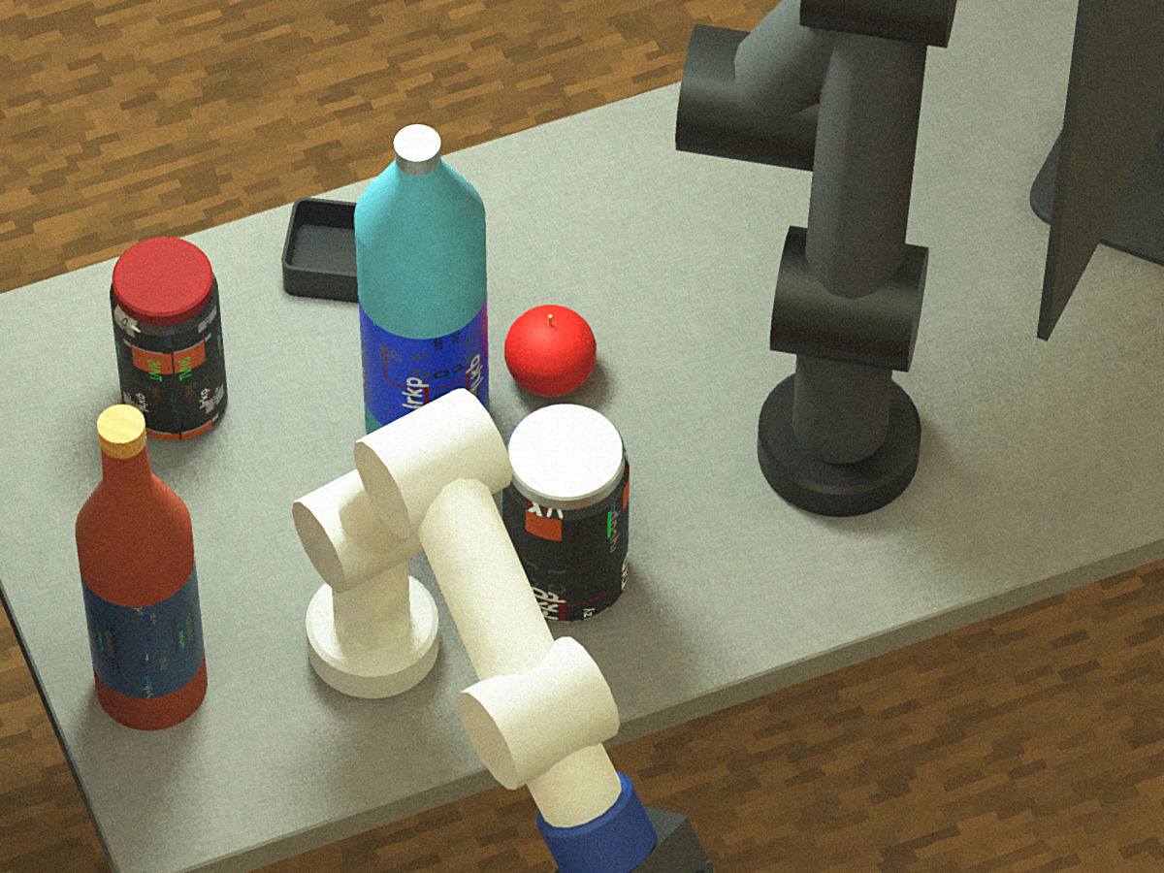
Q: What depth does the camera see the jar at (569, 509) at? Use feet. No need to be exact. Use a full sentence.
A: In camera coordinates, the jar at (569, 509) has a depth of 11 feet.
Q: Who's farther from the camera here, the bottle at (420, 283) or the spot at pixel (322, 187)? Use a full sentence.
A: Of the two, the bottle at (420, 283) and the spot at pixel (322, 187), the farther is the spot at pixel (322, 187).
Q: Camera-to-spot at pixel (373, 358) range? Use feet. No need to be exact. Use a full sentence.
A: The spot at pixel (373, 358) sits 12 feet from the camera.
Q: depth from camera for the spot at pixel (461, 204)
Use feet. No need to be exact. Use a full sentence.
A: The depth of the spot at pixel (461, 204) is 11 feet.
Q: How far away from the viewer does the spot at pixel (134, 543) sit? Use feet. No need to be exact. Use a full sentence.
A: The spot at pixel (134, 543) lies at roughly 11 feet from the camera.
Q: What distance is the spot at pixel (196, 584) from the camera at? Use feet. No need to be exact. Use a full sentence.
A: Seen from the camera, the spot at pixel (196, 584) lies at a depth of 11 feet.
